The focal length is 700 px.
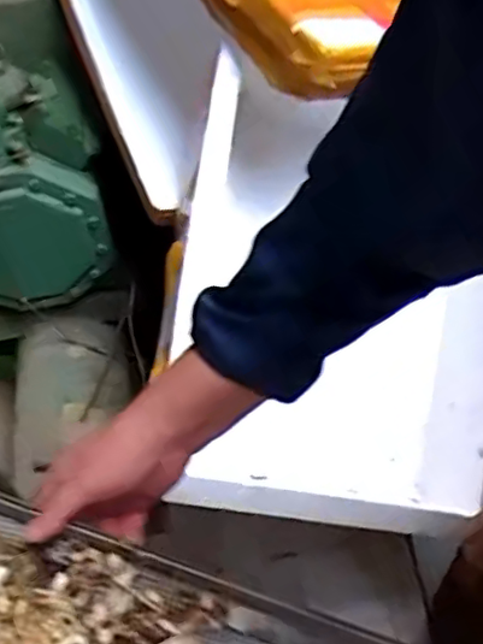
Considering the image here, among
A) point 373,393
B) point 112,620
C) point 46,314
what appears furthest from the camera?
point 46,314

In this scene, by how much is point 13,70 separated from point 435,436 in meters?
0.897

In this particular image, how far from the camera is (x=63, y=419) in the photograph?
116.3 centimetres

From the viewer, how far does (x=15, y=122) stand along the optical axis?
1.048 meters

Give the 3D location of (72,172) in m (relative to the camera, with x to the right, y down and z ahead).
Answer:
(-0.259, -0.222, 1.100)

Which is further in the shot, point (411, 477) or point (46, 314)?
point (46, 314)

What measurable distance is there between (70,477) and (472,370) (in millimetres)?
649

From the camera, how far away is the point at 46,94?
3.502 ft

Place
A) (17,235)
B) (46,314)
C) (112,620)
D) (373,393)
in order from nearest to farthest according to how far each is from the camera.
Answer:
(112,620), (373,393), (17,235), (46,314)

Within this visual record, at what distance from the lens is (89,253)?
130.9cm

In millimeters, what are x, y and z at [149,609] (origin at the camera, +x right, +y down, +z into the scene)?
(-66, 208, 481)

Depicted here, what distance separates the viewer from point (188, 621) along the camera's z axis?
0.477m

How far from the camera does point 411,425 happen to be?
39.98 inches

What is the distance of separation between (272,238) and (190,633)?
27.8cm

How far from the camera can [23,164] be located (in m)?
1.045

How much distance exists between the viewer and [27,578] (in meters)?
0.481

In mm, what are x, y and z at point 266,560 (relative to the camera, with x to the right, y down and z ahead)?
(41, 386, 1091)

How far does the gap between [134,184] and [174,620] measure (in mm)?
835

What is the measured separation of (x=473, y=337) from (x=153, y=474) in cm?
59.9

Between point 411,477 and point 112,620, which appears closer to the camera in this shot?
point 112,620

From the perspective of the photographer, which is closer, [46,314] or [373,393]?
[373,393]

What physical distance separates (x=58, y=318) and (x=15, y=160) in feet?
1.196

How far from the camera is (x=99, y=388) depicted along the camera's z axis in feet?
3.951
